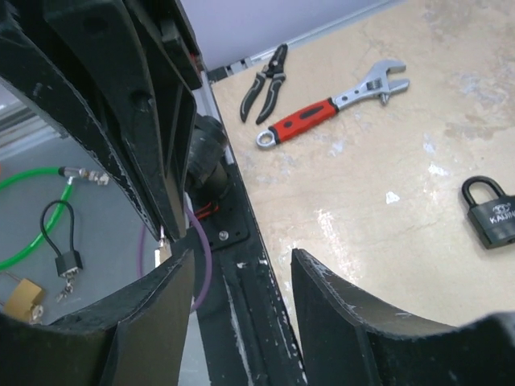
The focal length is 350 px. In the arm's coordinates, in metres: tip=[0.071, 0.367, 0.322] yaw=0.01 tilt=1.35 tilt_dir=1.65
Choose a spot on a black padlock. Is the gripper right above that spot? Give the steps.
Black padlock: pixel (503, 221)
Where the gripper would land: (315, 348)
Error right in the image ≈ 0.222 m
Error up in the image ≈ 0.119 m
Image right, in the arm's axes = (cos(yaw), sin(yaw)) = (cos(0.01), sin(0.01)) = (1.000, 0.010)
Image up, in the arm's axes = (-sin(yaw), cos(yaw)) = (-0.010, 1.000)
Move = error right · image right + error up · image up = 0.222 · (1.000, 0.010) + 0.119 · (-0.010, 1.000) = (0.221, 0.121) m
Goal = tip + move = (0.071, 0.367) + (0.221, 0.121) = (0.292, 0.488) m
Length of the move = √(0.221² + 0.121²) = 0.252 m
Lined up (within 0.02 m)? 0.252 ≥ 0.02, so no
